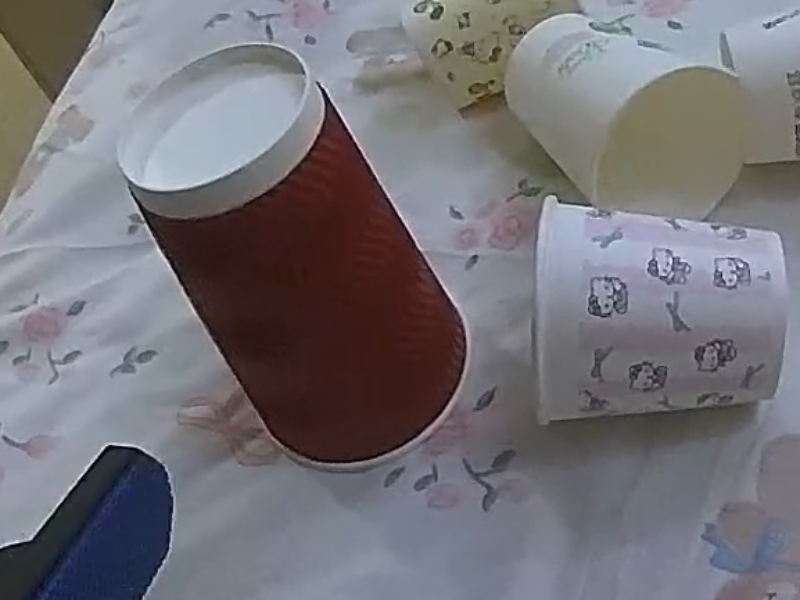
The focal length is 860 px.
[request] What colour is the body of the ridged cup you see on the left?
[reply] Dark red
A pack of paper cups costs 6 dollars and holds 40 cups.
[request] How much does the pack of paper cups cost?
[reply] The pack of paper cups costs 6 dollars.
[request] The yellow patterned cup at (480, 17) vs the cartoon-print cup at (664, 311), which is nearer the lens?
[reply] cartoon-print cup
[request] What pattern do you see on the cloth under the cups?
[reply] The cloth has a pattern of flowers and leaves.
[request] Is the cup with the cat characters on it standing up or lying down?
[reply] Lying on its side
